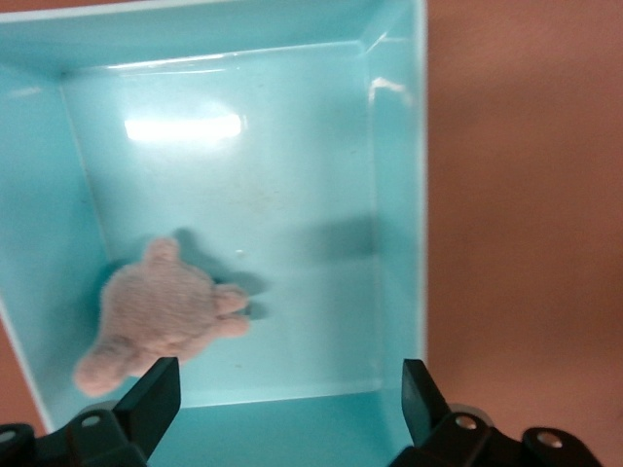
Prompt: Cutting the print down the middle and keeping only the right piece, would you still have most of the small grey plush toy seen at (155, 315)?
Response: no

Prompt: Which side of centre, left or right, is the only one the small grey plush toy seen at (155, 315) is absent from?
Response: right

